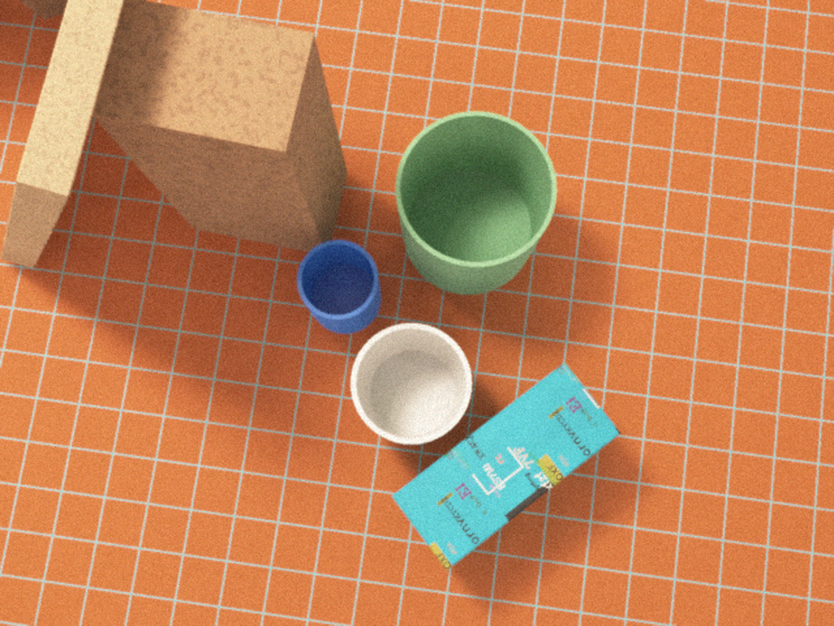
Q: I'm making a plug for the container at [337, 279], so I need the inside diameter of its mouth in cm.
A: 3.3
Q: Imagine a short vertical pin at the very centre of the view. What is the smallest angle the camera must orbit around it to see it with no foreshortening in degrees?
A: 80
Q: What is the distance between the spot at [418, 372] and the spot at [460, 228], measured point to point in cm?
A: 7.6
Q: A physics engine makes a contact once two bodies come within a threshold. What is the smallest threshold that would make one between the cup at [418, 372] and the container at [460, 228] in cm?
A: 2.6
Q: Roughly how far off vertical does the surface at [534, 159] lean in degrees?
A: 1
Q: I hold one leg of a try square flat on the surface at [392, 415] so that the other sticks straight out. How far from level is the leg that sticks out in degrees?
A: 90
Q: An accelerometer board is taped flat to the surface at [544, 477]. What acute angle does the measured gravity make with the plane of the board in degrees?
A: 90
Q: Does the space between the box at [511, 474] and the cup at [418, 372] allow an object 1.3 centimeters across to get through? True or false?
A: False.
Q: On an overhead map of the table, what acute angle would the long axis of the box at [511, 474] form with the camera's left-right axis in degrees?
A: 37
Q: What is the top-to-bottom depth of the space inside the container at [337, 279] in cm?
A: 4.0
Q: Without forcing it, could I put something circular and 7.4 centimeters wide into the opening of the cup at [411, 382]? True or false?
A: False.
